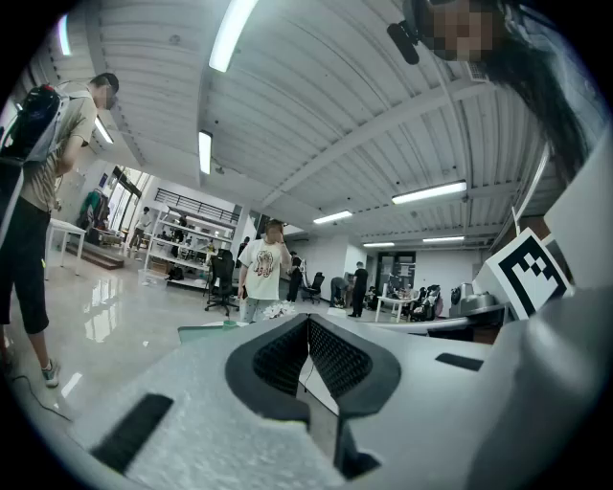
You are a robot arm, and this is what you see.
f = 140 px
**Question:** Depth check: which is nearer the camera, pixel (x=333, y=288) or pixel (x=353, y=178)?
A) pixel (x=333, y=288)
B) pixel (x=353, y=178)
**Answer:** B

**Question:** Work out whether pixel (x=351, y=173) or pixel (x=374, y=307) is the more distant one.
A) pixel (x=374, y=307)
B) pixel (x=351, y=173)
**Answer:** A

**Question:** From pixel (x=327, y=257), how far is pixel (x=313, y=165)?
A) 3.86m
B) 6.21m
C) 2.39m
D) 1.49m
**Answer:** A

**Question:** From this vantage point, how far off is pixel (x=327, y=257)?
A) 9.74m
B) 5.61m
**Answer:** B

